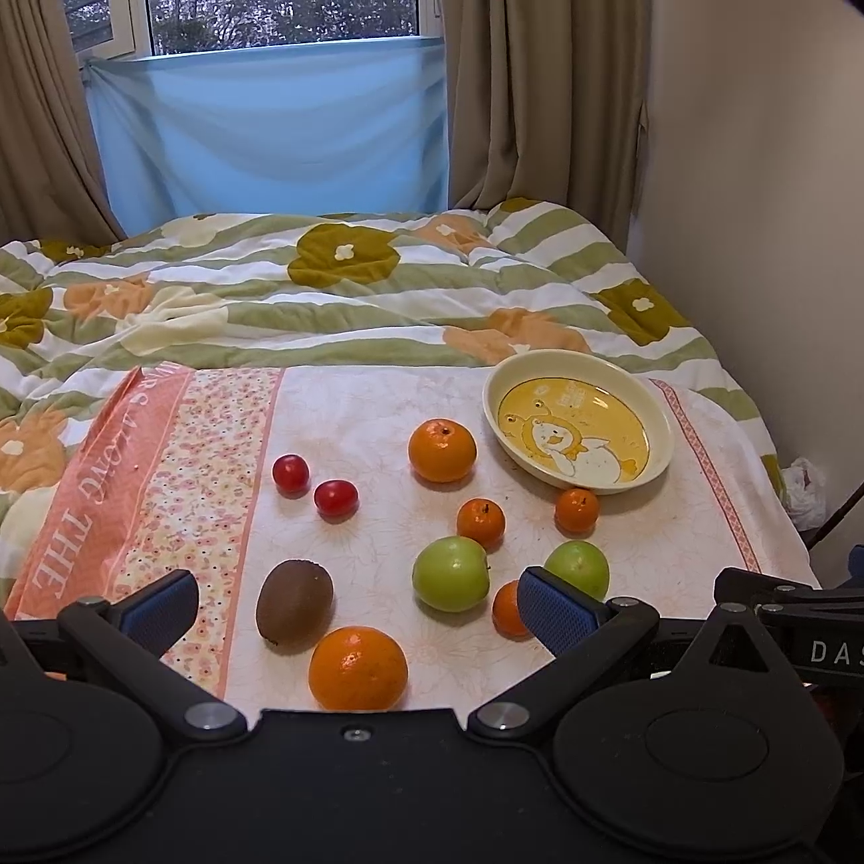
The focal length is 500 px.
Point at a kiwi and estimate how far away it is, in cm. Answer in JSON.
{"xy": [294, 603], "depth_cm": 32.1}
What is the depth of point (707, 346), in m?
0.776
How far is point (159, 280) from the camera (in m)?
1.035
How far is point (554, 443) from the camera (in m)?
0.448
